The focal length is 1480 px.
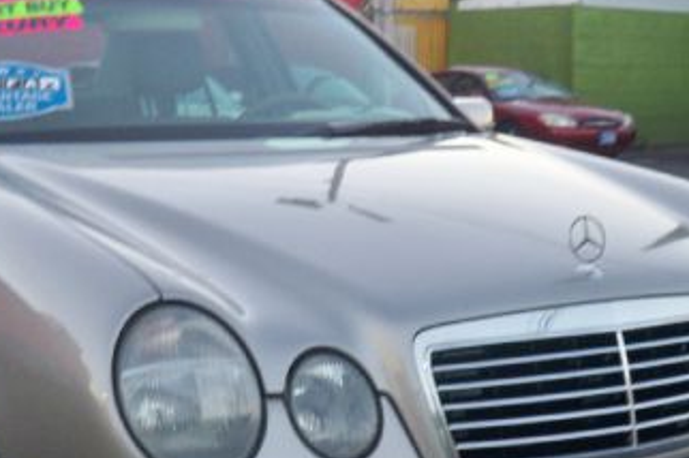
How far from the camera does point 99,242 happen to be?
261cm

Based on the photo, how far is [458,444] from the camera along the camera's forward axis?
2.40 m

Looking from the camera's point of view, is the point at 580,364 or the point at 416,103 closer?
the point at 580,364

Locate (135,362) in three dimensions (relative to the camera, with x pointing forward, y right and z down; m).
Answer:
(2.33, -0.33, 0.21)

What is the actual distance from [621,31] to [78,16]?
72.5 ft

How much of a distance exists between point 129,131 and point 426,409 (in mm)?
1396

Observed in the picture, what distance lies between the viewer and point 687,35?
2685 cm

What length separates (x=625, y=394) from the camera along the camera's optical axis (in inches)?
100

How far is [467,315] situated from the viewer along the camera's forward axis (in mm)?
2481

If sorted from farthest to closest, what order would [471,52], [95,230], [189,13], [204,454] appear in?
[471,52] > [189,13] > [95,230] > [204,454]

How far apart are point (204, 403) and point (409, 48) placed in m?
21.6

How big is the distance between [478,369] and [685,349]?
1.45ft

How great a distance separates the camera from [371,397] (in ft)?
7.87

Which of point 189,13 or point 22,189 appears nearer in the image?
point 22,189

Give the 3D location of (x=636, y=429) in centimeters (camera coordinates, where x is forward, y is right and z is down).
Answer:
(254, 50, 34)

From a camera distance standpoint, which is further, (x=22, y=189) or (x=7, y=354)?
(x=22, y=189)

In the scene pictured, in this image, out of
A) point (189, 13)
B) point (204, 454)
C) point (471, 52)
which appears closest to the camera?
point (204, 454)

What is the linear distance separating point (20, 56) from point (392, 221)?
4.12 ft

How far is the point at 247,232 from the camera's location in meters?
2.73

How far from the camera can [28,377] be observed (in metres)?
2.45

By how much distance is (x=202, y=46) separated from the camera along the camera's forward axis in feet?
12.8

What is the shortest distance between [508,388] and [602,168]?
1.27 meters

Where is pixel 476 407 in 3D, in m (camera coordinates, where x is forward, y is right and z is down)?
(2.43, 0.22, 0.29)
